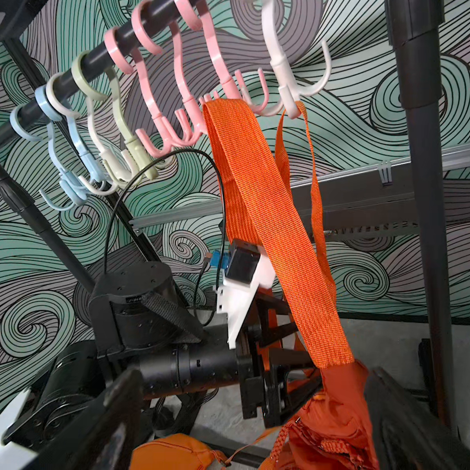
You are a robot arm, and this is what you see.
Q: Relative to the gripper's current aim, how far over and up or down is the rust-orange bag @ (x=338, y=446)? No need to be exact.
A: right: 103 mm and down: 252 mm
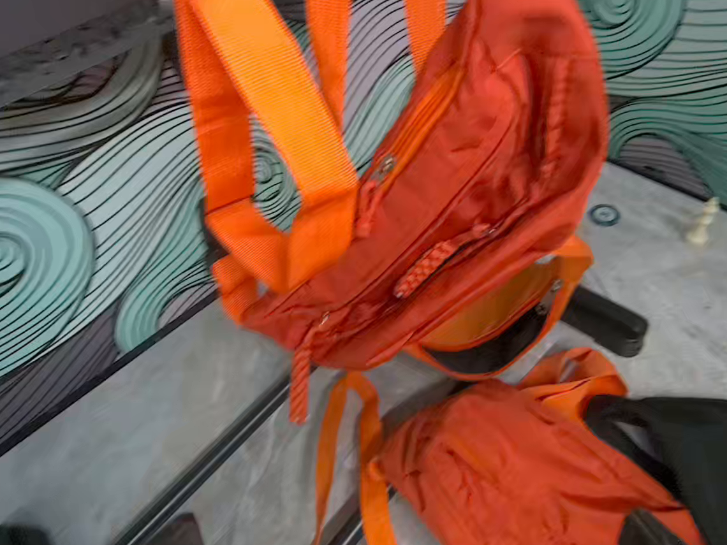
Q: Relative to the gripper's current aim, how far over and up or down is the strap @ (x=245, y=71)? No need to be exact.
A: left: 77 mm and up: 80 mm
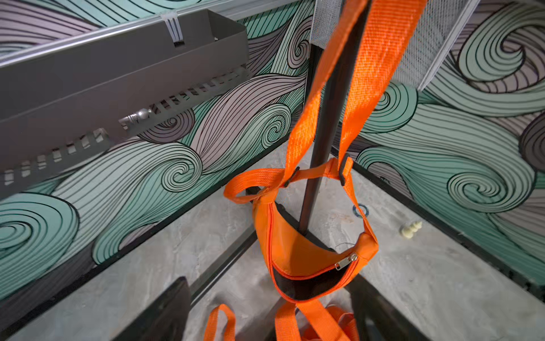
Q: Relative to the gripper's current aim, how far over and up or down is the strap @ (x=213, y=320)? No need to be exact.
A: left: 109 mm and down: 320 mm
